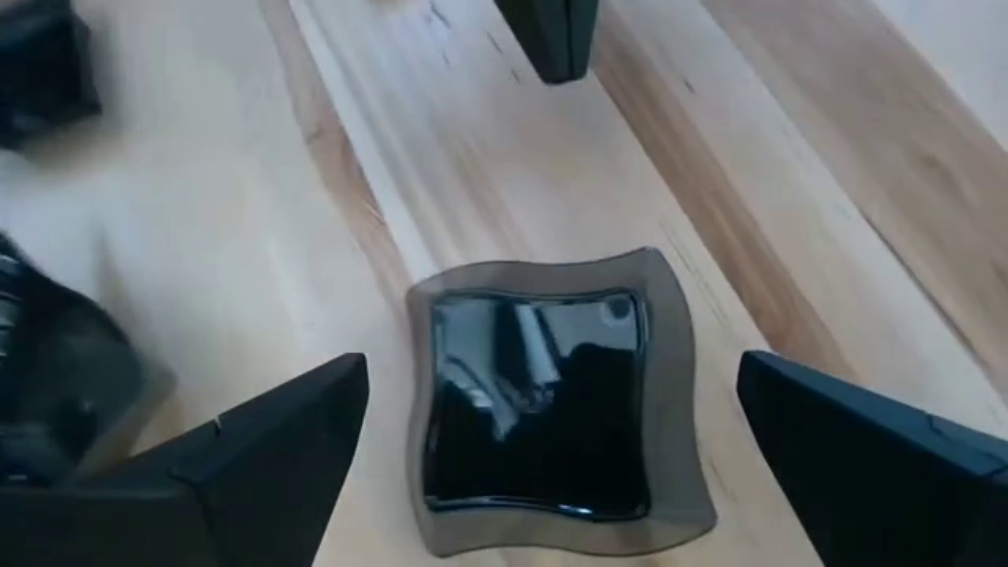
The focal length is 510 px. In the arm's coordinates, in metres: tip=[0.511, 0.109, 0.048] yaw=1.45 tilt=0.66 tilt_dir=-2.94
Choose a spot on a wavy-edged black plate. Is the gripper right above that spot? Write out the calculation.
Wavy-edged black plate: at (547, 400)
Spot straight below the gripper: (584, 383)
Offset right in the image ~ -0.010 m
Offset up in the image ~ -0.005 m
Image right, in the arm's axes = (cos(yaw), sin(yaw)) = (cos(1.45), sin(1.45)) = (0.121, 0.993)
Image up, in the arm's axes = (-sin(yaw), cos(yaw)) = (-0.993, 0.121)
Move = offset right * image right + offset up * image up = -0.010 * (0.121, 0.993) + (-0.005) * (-0.993, 0.121) = (0.004, -0.011) m
Target = tip + move = (0.511, 0.109) + (0.004, -0.011) = (0.515, 0.098) m
Distance to move = sqrt(0.004**2 + (-0.011)**2) = 0.012 m
Lined up (within 0.02 m)? 0.012 < 0.02, so yes
